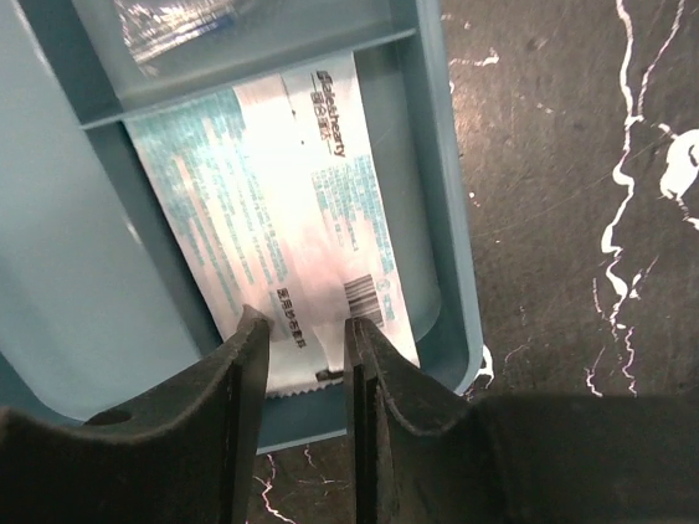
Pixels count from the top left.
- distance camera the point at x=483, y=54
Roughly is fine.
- I'd estimate 128 mm.
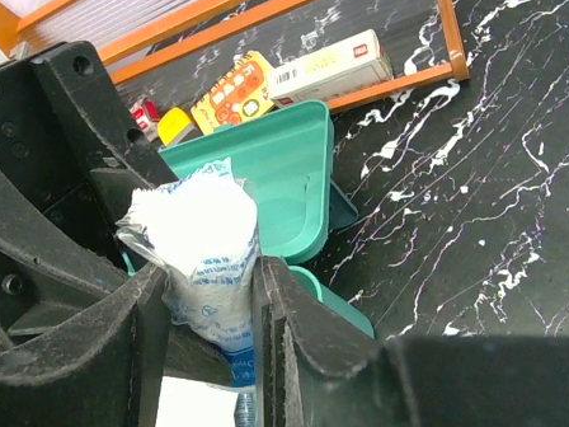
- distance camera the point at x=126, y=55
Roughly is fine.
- I'd estimate 467 mm.
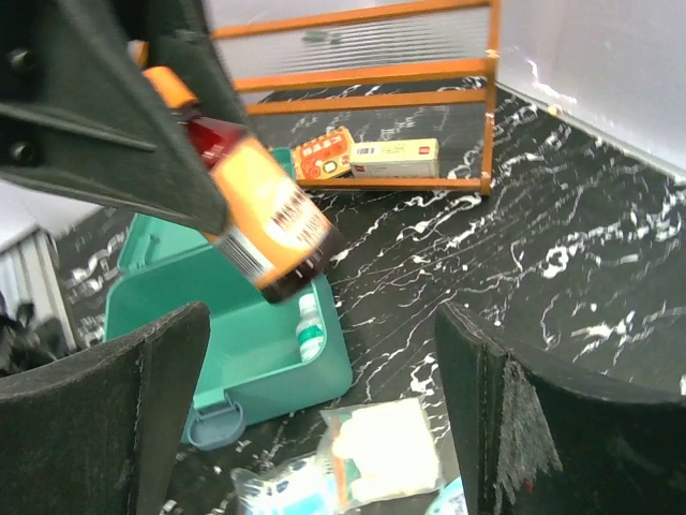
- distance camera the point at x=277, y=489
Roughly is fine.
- I'd estimate 392 mm.
